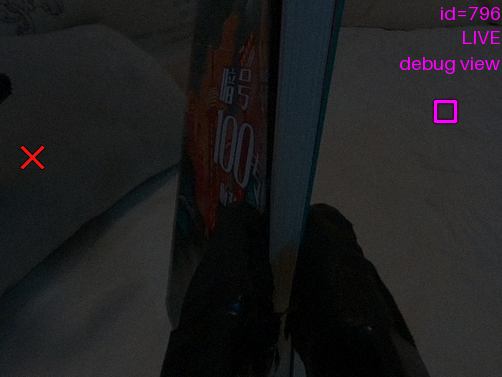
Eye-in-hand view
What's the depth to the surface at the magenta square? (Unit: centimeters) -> 52.5 centimetres
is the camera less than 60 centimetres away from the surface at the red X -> yes
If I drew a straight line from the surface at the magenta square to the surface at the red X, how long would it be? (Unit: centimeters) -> 56.1 centimetres
